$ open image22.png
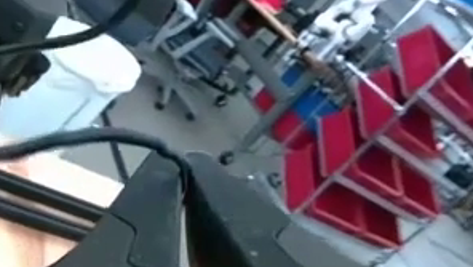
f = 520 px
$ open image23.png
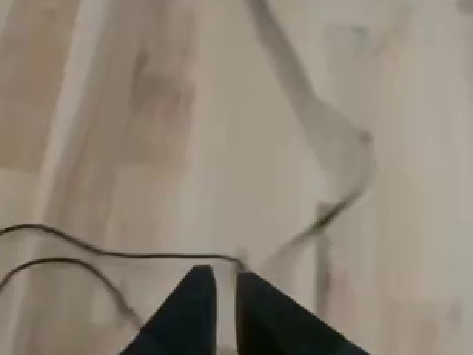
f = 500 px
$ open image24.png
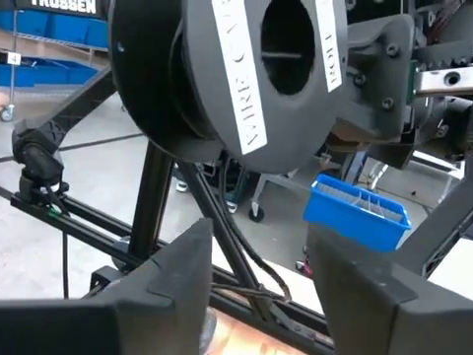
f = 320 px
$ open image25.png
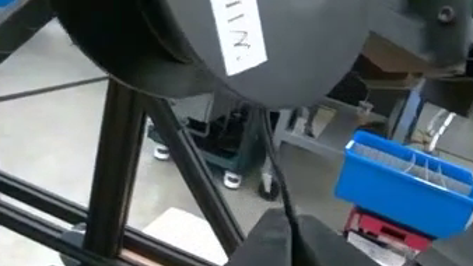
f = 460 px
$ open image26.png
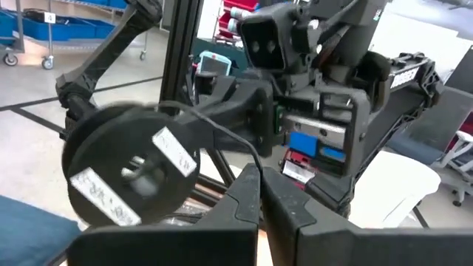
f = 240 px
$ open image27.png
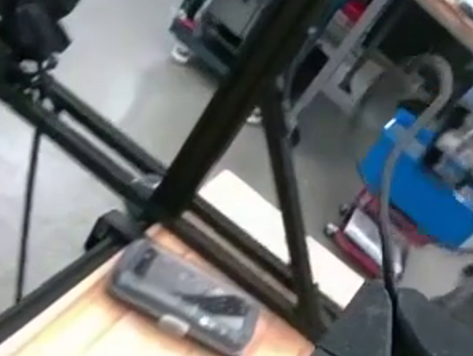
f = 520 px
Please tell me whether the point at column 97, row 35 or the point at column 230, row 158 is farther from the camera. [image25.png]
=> The point at column 230, row 158
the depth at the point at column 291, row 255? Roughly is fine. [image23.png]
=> 1 foot
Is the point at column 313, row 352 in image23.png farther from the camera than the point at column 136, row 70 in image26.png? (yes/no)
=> No
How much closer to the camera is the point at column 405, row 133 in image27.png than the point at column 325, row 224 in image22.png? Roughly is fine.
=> 5 feet
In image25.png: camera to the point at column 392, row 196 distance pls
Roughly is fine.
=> 6 feet
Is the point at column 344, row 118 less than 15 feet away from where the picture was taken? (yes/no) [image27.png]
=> Yes
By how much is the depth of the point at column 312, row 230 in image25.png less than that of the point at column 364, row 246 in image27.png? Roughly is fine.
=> 7 feet
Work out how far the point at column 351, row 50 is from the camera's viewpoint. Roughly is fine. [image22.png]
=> 12 feet
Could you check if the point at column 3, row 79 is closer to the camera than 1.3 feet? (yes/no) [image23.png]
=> Yes
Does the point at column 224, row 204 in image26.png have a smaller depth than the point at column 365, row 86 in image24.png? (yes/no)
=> Yes
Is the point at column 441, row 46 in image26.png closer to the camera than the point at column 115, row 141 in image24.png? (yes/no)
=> No
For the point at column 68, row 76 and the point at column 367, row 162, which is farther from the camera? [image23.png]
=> The point at column 367, row 162
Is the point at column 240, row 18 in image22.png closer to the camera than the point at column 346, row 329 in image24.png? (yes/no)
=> No
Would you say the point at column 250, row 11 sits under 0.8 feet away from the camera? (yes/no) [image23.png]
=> No
